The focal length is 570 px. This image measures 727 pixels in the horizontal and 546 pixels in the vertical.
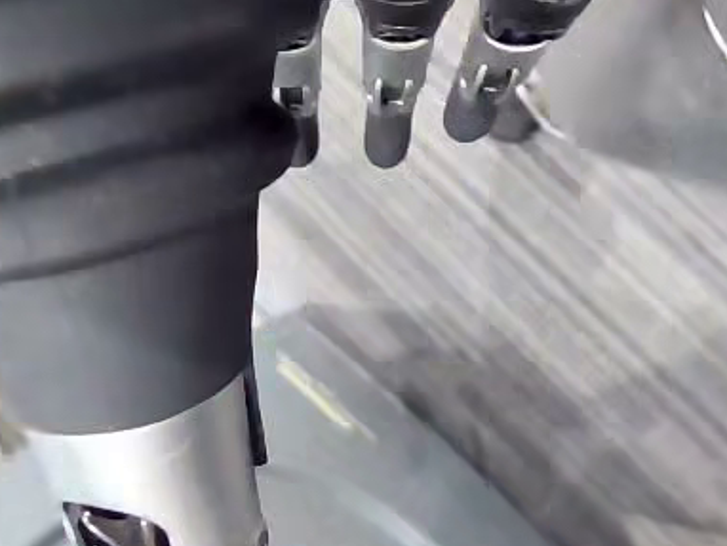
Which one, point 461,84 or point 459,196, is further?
point 459,196

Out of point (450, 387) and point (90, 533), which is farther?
point (450, 387)

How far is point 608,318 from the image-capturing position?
0.60 m

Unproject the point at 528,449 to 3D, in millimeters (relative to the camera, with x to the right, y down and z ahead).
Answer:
(178, 194, 648)

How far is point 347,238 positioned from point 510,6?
0.55 m

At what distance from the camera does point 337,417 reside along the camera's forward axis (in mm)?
572

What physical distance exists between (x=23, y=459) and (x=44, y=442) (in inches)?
12.81

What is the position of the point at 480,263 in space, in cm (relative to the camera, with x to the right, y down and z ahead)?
(12.1, -1.0, 62.0)

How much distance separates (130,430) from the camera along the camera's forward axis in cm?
5.8

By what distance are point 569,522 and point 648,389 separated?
175 millimetres

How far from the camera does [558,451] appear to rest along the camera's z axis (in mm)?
640

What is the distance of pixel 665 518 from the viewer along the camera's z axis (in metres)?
0.62

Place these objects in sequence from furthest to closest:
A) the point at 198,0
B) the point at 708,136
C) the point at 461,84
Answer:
the point at 708,136 > the point at 461,84 > the point at 198,0

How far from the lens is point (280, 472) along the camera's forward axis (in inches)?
17.97

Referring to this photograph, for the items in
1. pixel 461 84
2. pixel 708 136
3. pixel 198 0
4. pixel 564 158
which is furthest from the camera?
pixel 564 158

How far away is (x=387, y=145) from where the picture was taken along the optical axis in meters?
0.17

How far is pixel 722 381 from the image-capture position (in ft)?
1.92

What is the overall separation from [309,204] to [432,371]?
23.6cm

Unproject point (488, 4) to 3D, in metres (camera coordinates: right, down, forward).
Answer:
(0.023, -0.051, 0.113)

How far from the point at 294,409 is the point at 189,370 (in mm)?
489

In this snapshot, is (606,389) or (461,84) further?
(606,389)

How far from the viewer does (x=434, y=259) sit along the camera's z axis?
2.072 feet

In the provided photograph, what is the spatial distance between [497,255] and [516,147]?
0.11 meters
